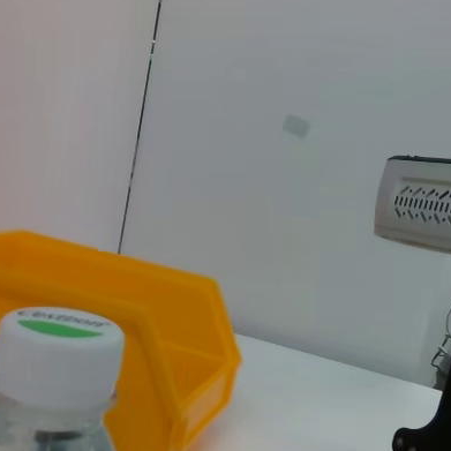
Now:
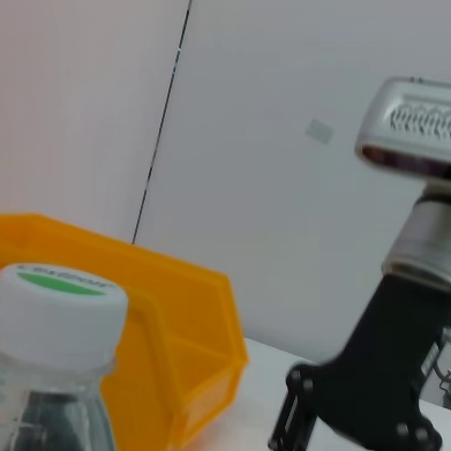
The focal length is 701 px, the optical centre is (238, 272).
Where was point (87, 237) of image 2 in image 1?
[74, 250]
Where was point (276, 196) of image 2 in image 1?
[258, 193]
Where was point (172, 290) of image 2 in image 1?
[162, 297]
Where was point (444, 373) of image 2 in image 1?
[436, 350]
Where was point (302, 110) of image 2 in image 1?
[278, 106]
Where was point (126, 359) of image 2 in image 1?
[122, 371]
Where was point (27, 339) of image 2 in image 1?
[32, 384]
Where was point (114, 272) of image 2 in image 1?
[104, 283]
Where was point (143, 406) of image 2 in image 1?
[142, 415]
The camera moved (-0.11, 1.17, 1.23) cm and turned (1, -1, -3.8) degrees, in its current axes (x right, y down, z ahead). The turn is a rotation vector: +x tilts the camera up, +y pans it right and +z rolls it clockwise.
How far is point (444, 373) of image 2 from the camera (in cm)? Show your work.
Match in image 1: (436, 350)
Lens distortion: small
Corrected for the turn = (436, 350) rotated by (-1, 1, 3.8) degrees = (444, 376)
Disparity in y = 376 - 373 = 3 px, too small to triangulate
Estimated depth ≈ 202.6 cm
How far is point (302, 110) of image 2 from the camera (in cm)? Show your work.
Match in image 1: (278, 106)
Lens distortion: small
Corrected for the turn = (278, 106) rotated by (-1, 1, 3.8) degrees = (301, 122)
Disparity in y = 122 - 110 = 12 px
Pixels from centre = 122 - 272 = -150 px
Depth = (focal length * move down - pixels from centre * move ahead) / disparity = (701 * 1.17 - (-150) * 1.23) / 12 = (820.17 - (-184.5)) / 12 = 1004.67 / 12 = 83.7 cm
